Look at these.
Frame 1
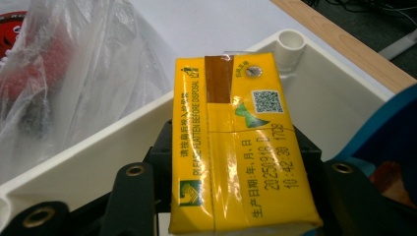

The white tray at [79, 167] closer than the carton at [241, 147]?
no
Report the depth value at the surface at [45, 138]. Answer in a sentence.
From the lens, the surface at [45, 138] is about 11.1 centimetres away.
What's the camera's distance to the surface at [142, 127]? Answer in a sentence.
In this image, the depth of the surface at [142, 127] is roughly 11.2 centimetres.
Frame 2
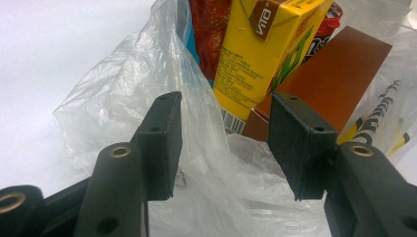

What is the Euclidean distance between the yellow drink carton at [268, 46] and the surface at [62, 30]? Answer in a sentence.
distance from the yellow drink carton at [268, 46] to the surface at [62, 30] is roughly 24.7 centimetres
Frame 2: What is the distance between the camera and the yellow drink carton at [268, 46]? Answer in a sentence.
The yellow drink carton at [268, 46] sits 13.7 centimetres from the camera.
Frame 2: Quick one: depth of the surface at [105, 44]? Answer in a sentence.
The surface at [105, 44] has a depth from the camera of 26.7 centimetres.
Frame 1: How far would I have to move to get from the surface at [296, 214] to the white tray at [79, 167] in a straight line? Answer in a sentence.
The real-world distance between the surface at [296, 214] and the white tray at [79, 167] is approximately 9.6 centimetres.
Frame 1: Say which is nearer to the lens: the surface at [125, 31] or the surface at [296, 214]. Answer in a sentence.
Of the surface at [296, 214] and the surface at [125, 31], the one nearer the lens is the surface at [296, 214].
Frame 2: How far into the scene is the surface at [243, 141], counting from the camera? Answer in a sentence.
The distance between the lens and the surface at [243, 141] is 15.6 centimetres.
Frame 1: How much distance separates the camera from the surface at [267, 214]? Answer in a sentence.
From where the picture was taken, the surface at [267, 214] is about 6.2 centimetres away.
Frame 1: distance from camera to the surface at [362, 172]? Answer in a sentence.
From the look of it, the surface at [362, 172] is 6.3 centimetres from the camera.
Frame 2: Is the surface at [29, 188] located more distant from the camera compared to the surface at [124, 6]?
no
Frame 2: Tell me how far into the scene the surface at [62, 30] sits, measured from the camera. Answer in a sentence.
The distance from the camera to the surface at [62, 30] is 27.1 centimetres.
